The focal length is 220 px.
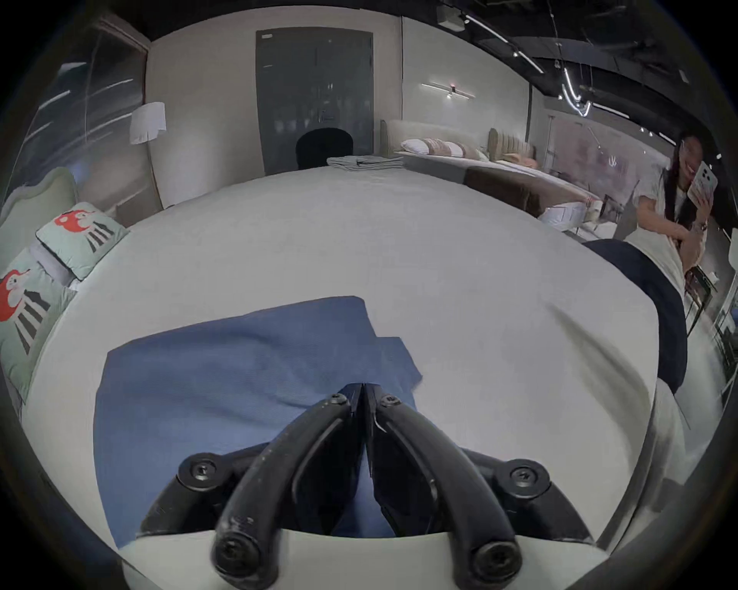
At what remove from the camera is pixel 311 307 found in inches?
7.77

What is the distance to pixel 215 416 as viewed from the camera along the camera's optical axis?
0.115 m

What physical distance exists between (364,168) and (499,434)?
39.90 inches

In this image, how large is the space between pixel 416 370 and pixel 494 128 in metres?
4.832

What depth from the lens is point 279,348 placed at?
0.163 m

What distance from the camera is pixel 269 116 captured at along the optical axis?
175.4cm

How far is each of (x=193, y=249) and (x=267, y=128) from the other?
8.194 ft

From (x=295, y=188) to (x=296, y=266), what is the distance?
0.503m

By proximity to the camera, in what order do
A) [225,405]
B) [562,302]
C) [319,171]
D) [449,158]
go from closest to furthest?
1. [225,405]
2. [562,302]
3. [319,171]
4. [449,158]

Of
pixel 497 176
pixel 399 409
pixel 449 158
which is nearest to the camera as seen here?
pixel 399 409

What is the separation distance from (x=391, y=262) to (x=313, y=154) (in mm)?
1769

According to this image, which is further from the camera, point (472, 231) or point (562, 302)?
point (472, 231)

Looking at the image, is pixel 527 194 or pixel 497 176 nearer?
pixel 527 194

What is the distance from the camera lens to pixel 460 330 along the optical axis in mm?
183

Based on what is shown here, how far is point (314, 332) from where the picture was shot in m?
0.174

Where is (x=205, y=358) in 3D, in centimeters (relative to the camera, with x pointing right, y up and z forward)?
(-14.2, -5.5, 14.9)

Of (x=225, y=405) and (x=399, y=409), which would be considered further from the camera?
(x=225, y=405)

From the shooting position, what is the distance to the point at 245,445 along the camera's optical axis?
0.104 meters

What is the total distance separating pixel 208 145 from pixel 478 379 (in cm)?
292.5

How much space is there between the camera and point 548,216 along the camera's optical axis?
1237 mm

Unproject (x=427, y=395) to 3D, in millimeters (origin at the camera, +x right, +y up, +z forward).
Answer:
(40, -70, 138)

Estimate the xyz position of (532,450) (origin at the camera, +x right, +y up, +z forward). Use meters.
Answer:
(0.113, -0.108, 0.096)

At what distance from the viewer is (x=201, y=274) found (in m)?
0.257
